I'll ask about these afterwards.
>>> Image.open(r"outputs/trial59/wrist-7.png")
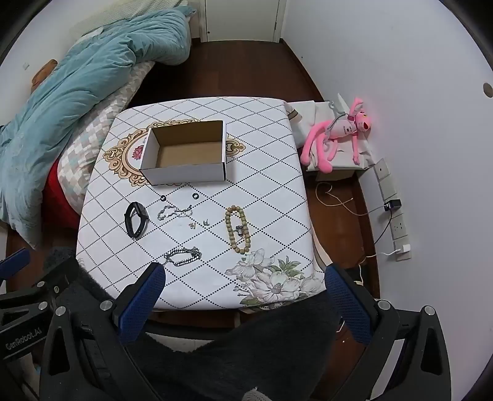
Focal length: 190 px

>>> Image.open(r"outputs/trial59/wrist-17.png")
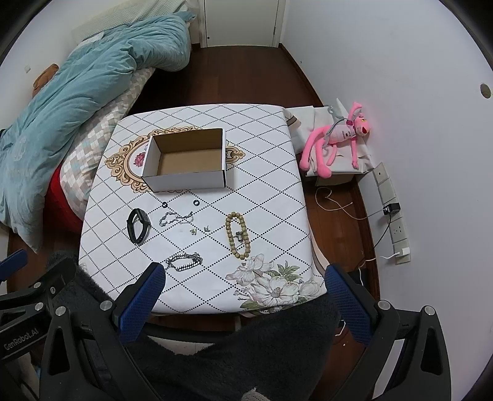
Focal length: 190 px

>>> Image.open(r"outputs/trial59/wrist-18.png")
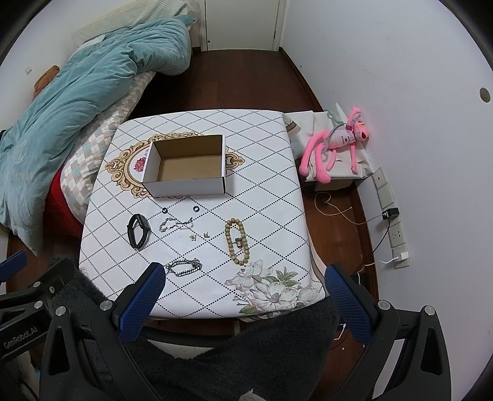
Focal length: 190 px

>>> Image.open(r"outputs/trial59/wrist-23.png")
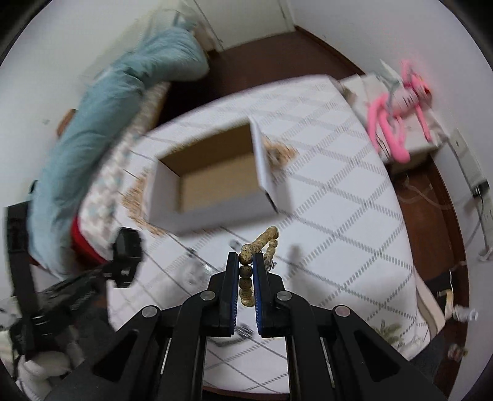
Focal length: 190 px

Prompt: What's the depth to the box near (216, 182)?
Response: 31.2cm or so.

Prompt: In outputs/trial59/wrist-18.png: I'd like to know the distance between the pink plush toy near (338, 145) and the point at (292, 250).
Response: Around 67.7cm.

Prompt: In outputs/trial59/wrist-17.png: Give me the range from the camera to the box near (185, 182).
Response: 38.5cm or so.

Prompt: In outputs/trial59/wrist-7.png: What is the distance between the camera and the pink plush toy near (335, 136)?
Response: Close to 78.2cm.

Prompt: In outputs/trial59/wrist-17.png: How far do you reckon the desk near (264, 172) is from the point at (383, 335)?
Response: They're about 42.3cm apart.

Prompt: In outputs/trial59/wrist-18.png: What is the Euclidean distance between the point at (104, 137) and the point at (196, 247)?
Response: ~51.9cm

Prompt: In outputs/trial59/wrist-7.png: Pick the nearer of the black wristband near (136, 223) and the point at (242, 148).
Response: The black wristband near (136, 223) is in front.

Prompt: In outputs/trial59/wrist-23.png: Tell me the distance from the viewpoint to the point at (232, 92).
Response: Maybe 116.2cm.

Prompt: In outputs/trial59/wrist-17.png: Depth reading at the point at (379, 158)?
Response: Roughly 66.8cm from the viewpoint.

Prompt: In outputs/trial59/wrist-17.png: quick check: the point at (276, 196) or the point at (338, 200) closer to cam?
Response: I'd say the point at (276, 196).

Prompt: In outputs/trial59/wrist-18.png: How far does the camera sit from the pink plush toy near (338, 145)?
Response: Close to 80.4cm.

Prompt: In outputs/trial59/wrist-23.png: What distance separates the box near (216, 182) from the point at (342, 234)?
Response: approx 21.2cm

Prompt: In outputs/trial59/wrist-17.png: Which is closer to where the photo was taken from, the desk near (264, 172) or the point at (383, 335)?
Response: The point at (383, 335), it seems.

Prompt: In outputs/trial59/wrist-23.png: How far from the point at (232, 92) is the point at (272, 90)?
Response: approx 99.1cm

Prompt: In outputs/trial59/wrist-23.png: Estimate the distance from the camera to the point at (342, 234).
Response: Estimated at 21.5cm.

